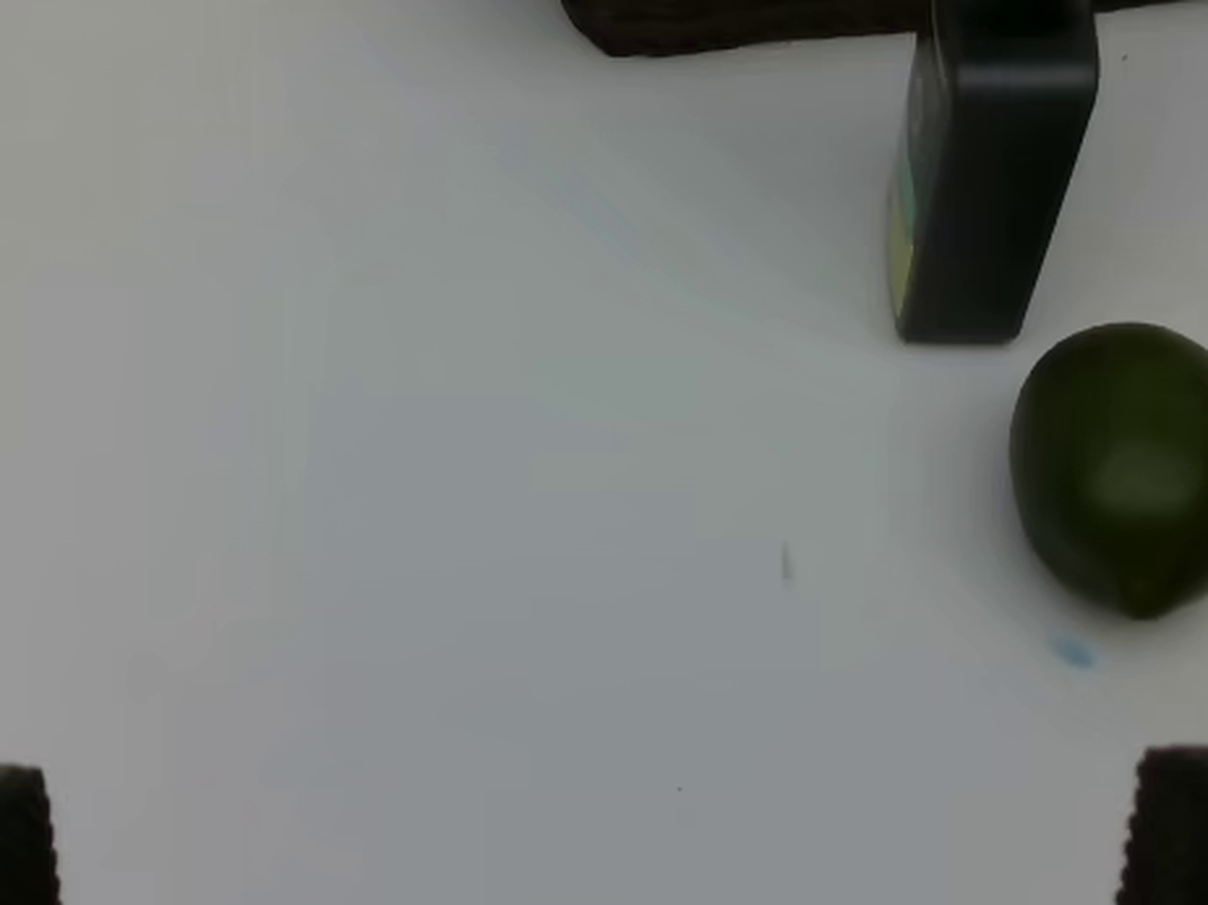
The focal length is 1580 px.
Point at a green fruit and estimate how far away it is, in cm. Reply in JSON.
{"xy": [1136, 444], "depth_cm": 37.1}
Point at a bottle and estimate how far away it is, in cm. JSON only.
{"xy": [1003, 92], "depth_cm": 36.8}
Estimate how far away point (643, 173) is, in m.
0.489
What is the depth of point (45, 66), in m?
0.525
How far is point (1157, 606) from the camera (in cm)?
36.9
